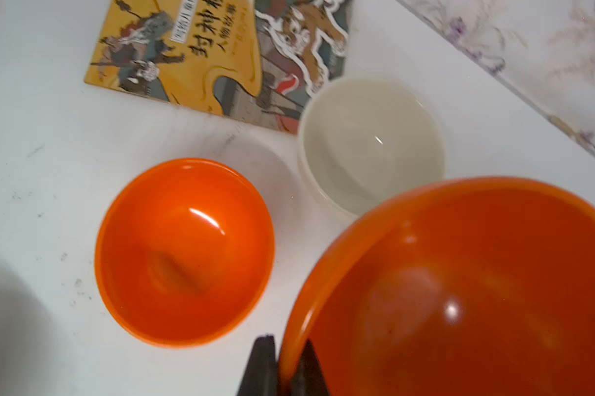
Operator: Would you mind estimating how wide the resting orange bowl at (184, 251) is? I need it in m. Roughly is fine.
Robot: 0.10 metres.
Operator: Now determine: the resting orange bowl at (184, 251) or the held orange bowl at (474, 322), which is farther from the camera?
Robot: The resting orange bowl.
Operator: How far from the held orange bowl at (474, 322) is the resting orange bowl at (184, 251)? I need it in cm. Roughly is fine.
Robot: 18 centimetres.
